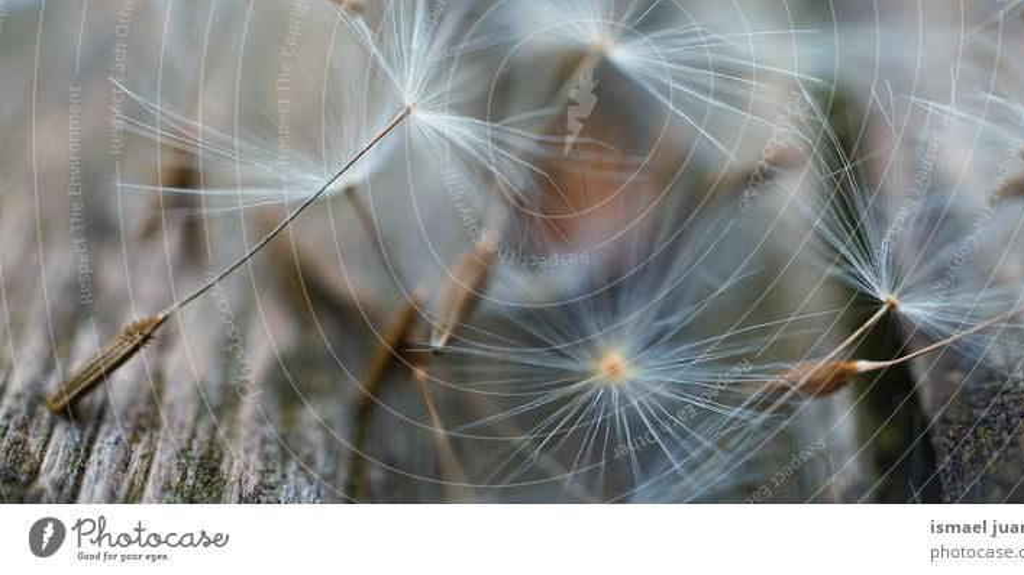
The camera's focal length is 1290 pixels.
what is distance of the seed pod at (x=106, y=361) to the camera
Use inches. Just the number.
1.3

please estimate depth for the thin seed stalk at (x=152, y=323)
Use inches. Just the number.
1.3

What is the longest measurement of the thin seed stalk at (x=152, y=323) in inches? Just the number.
0.5

